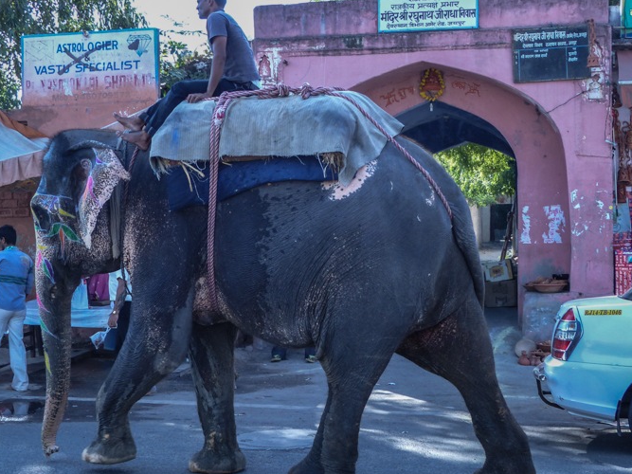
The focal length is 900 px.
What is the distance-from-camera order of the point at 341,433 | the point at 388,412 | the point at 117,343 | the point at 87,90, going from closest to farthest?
the point at 341,433 < the point at 388,412 < the point at 117,343 < the point at 87,90

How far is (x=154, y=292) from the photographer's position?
4901mm

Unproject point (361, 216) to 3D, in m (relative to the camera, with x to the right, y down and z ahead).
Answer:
(0.23, -0.10, 4.63)

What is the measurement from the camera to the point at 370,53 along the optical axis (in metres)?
12.4

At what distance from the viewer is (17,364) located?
368 inches

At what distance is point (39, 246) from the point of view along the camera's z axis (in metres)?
5.32

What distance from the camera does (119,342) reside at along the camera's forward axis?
33.8 ft

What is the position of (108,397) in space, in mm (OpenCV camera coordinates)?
(-1156, 895, 4968)

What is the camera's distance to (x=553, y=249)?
1264 centimetres

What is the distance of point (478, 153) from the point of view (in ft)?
69.3

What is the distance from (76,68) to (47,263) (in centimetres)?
768

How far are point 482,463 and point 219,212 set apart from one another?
98.9 inches

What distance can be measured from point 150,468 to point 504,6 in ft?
28.6

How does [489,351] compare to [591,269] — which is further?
[591,269]

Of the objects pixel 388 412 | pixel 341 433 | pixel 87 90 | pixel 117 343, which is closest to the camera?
pixel 341 433

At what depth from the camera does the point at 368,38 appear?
1233 centimetres

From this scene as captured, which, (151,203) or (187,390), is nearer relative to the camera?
(151,203)

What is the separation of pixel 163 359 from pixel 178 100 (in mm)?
1516

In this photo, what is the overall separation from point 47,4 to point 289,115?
14686 mm

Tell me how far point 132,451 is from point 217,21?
2561mm

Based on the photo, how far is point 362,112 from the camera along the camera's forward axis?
16.0 feet

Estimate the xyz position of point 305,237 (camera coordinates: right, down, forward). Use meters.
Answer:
(-0.05, 0.00, 4.69)
